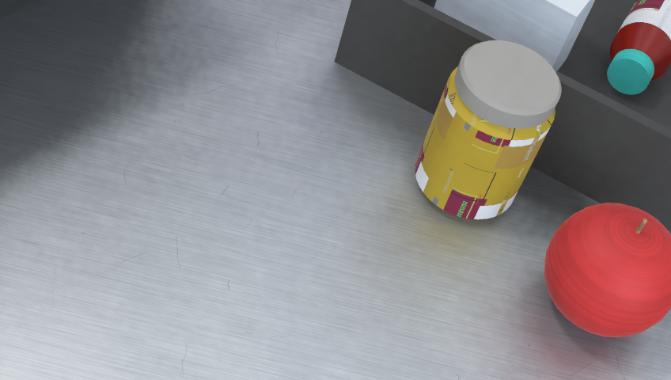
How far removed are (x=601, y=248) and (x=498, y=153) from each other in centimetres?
8.1

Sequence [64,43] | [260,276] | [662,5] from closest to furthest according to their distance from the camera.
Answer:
[260,276] < [64,43] < [662,5]

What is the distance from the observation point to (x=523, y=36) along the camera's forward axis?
0.77 meters

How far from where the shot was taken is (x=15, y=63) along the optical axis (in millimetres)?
717

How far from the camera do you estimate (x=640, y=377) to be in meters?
0.66

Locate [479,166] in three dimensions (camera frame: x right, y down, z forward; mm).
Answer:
(85, -14, 668)

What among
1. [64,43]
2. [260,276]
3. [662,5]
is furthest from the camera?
[662,5]

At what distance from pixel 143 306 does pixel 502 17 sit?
1.065 ft

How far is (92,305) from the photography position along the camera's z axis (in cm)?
61.4

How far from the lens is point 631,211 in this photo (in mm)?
645

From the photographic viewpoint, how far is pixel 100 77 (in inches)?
28.52

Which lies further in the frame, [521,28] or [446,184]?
[521,28]

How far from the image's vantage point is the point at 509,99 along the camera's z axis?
25.23 inches

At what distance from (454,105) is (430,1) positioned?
20.5 centimetres

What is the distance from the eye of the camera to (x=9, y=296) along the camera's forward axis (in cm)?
60.7

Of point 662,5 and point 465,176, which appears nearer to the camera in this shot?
point 465,176

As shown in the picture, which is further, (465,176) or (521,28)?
(521,28)

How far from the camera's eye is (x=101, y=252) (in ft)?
2.09

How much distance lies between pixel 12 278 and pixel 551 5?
385mm

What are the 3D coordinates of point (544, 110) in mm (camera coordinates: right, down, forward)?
(119, -45, 643)

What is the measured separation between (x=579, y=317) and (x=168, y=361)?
0.762 ft

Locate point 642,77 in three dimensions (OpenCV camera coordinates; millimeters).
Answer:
(215, -78, 789)

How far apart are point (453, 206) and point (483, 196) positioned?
0.067 feet
